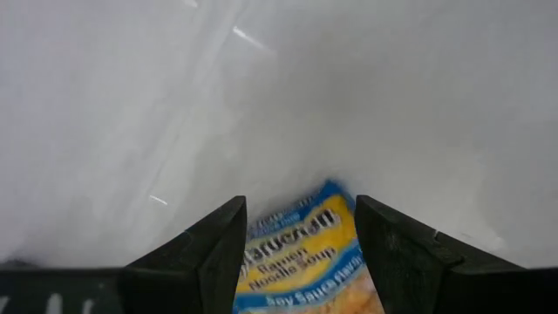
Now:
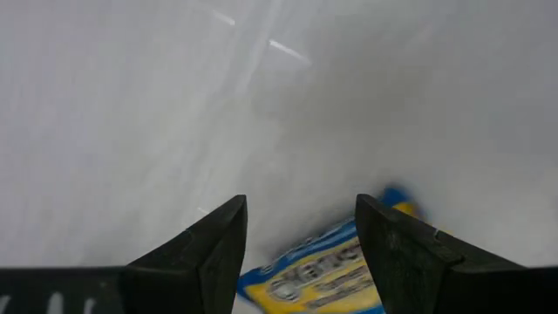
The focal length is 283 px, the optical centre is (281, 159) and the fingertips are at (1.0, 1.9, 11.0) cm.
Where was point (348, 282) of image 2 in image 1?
[287, 263]
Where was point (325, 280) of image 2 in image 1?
[268, 262]
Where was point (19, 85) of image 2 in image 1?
out of view
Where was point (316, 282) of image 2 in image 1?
[260, 264]
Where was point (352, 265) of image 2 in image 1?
[289, 249]
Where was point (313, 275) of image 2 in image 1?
[258, 258]
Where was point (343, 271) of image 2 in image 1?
[282, 254]
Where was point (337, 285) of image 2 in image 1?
[278, 267]
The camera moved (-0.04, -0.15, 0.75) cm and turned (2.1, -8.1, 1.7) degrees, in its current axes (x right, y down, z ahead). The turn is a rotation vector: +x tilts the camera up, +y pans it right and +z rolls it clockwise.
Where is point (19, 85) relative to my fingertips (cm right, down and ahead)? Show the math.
Same point in image 1: out of view, so can't triangulate
Estimated depth ~ 20.0 cm
Right of the camera ~ -18.8 cm
Down from the camera ~ -5.3 cm
Offset = (right, down, depth) - fingertips = (-18.8, -5.3, 20.0) - (1.0, 1.9, 11.0) = (-19.8, -7.2, 9.0) cm
Would closing now pinch that exact spot? no
